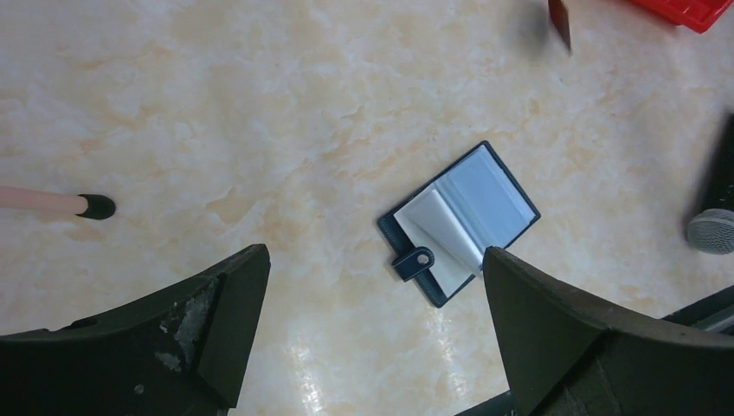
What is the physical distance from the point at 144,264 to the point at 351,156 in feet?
0.664

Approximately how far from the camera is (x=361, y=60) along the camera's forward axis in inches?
15.17

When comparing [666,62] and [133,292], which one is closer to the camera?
[133,292]

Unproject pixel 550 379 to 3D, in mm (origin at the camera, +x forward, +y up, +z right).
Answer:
(91, -42, 44)

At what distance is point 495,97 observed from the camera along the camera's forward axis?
1.382ft

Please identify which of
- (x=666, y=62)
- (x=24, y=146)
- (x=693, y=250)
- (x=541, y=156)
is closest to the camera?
(x=24, y=146)

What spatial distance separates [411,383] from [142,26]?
16.06 inches

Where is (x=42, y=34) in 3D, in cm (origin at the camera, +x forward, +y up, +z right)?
(31.3, 14.7, -27.9)

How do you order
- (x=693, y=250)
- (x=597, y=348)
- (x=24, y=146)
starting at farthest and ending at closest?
(x=693, y=250) → (x=24, y=146) → (x=597, y=348)

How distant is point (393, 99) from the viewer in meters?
0.388

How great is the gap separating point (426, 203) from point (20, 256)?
0.333m

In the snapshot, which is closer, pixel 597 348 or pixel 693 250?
pixel 597 348

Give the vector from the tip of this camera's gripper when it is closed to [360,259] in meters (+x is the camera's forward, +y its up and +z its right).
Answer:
(0.203, -0.029, -0.012)

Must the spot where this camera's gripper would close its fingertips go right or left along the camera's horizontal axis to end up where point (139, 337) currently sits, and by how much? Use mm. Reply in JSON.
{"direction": "left", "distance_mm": 43}

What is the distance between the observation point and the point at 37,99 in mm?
304

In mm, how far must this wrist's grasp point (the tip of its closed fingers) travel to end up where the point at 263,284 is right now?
44

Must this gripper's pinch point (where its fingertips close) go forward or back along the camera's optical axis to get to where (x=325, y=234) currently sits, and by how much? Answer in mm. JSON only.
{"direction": "forward", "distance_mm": 198}

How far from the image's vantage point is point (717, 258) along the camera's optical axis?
0.468 meters

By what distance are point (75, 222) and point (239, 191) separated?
128mm

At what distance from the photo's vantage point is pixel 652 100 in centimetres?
48.5

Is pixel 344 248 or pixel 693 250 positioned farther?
pixel 693 250

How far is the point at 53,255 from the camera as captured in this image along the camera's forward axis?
289mm

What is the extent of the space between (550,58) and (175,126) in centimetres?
42.3

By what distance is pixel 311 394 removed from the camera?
32.2 cm

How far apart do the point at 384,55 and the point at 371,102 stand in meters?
0.056

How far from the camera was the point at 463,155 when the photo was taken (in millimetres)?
396

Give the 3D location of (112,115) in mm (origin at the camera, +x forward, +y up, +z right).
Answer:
(316, 79, -223)
